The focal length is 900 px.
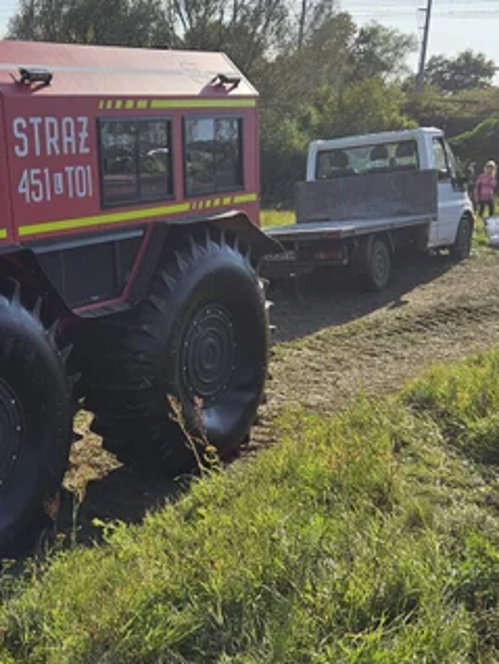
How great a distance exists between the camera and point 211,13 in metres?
33.1

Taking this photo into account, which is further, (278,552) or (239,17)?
(239,17)

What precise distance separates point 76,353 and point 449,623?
3.17 metres

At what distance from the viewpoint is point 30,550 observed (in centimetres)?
452

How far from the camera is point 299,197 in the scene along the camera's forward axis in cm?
1316

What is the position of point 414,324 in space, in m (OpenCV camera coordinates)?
(1.74, -0.05, 9.85)

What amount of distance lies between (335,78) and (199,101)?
29620 millimetres

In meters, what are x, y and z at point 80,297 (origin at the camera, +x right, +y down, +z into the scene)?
(-1.00, -0.20, 5.25)

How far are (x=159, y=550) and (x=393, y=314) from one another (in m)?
6.68

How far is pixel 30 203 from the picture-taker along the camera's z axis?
4.80 metres

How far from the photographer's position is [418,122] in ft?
112

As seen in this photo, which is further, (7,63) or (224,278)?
(224,278)

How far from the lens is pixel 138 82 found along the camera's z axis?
5684 mm

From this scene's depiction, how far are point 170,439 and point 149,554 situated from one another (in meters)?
1.52

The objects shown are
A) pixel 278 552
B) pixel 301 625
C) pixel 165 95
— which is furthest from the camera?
pixel 165 95

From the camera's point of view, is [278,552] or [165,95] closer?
[278,552]

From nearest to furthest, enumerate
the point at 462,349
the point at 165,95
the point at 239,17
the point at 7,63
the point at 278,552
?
the point at 278,552 → the point at 7,63 → the point at 165,95 → the point at 462,349 → the point at 239,17

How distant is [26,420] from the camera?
4.52 m

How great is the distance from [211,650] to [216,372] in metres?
3.02

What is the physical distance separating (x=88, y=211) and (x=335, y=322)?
17.8 feet

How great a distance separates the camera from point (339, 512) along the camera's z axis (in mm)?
4297

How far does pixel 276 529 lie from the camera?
4.04m

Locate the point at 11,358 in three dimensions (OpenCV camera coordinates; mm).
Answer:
(-1174, 129, 4336)
